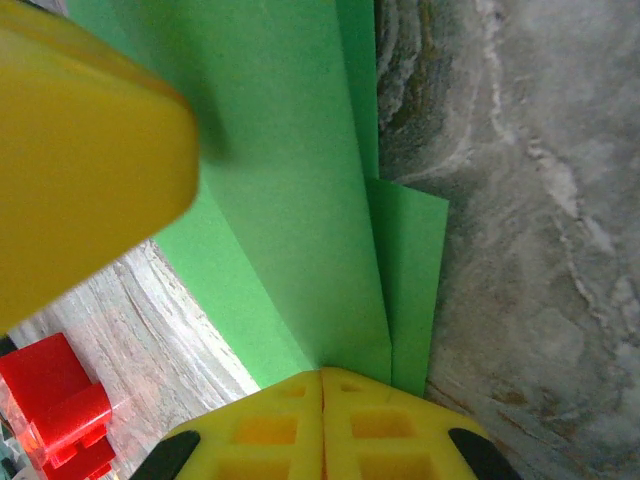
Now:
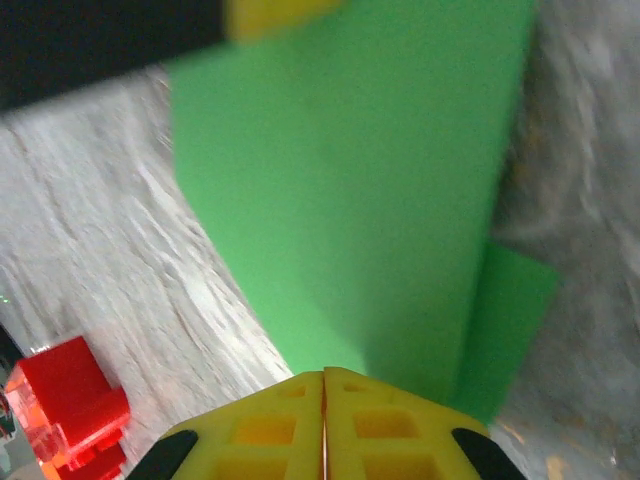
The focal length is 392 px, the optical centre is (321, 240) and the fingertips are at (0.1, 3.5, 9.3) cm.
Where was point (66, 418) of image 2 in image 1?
[42, 414]
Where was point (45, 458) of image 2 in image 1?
[32, 456]
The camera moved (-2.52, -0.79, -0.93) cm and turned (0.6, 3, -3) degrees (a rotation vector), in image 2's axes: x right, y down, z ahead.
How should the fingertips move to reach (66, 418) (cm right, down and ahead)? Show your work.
Same point in image 1: (42, 414)
Lens distortion: small
Without the rotation = (42, 414) rotated by (-0.6, -3, 3) degrees = (-1, 410)
Parallax in x = -1 - 66 = -67 px
Pixels from centre = -1 - 321 = -322 px
Depth = (focal length · move right - pixels from centre · move ahead) / parallax = (392 · (-2.52) - (-322) · (-0.93)) / (-67) = (-987.84 - 299.46) / (-67) = -1287.3 / (-67) = 19.2 cm
Right of the camera ≈ -12.6 cm
Down from the camera ≈ 8.9 cm
Offset = (right, down, depth) - fingertips = (-12.6, 8.9, 19.2) - (0.1, 3.5, 9.3) = (-12.7, 5.4, 9.9) cm
Between the fingers? no
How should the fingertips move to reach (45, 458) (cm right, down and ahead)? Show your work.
Same point in image 1: (32, 456)
Lens distortion: small
Without the rotation = (32, 456) rotated by (-0.6, -3, 3) degrees = (-15, 454)
Parallax in x = -15 - 45 = -60 px
Pixels from centre = -15 - 321 = -336 px
Depth = (focal length · move right - pixels from centre · move ahead) / parallax = (392 · (-2.52) - (-336) · (-0.93)) / (-60) = (-987.84 - 312.48) / (-60) = -1300.32 / (-60) = 21.7 cm
Right of the camera ≈ -15.5 cm
Down from the camera ≈ 12.2 cm
Offset = (right, down, depth) - fingertips = (-15.5, 12.2, 21.7) - (0.1, 3.5, 9.3) = (-15.6, 8.7, 12.4) cm
Between the fingers? no
